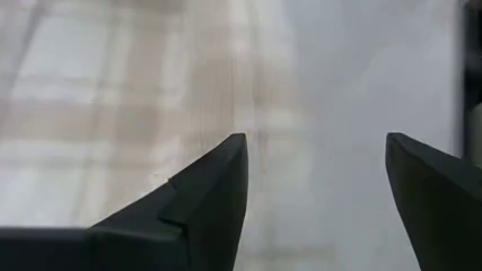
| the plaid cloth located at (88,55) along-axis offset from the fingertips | 0.09 metres |
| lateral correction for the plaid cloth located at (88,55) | left |
